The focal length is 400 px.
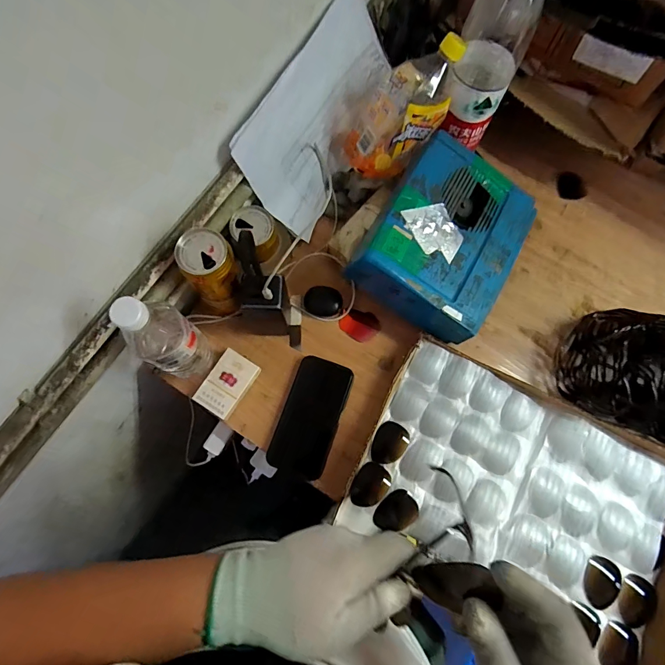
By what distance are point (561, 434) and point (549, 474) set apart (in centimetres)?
6.0

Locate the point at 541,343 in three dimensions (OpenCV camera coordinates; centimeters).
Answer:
(32.9, 1.7, 62.8)

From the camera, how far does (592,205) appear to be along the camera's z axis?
69.4cm

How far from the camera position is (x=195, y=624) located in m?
0.271

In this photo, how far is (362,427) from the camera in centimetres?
58.5

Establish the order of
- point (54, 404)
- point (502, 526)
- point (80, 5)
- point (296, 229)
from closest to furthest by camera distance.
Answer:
point (80, 5)
point (54, 404)
point (502, 526)
point (296, 229)

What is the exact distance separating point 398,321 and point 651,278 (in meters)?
0.428

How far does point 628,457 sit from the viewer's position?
56.2cm

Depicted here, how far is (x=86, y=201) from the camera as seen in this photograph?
15.37 inches

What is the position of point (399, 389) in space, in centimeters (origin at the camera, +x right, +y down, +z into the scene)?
(9.8, 8.3, 58.1)

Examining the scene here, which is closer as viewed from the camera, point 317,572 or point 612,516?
point 317,572

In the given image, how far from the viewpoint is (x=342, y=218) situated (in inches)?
25.96

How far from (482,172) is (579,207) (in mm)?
250

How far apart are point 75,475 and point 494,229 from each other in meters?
0.743

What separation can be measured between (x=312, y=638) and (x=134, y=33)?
50.1cm

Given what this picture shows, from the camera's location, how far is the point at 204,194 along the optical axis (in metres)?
0.510

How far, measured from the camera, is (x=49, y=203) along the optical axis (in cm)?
36.0

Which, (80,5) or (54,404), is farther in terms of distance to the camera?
(54,404)

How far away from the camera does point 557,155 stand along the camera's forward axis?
72.9 cm

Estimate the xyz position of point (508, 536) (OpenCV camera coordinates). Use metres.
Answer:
(0.237, 0.273, 0.536)

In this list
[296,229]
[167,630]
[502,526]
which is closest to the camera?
[167,630]

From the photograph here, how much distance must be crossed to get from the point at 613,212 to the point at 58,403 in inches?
34.84
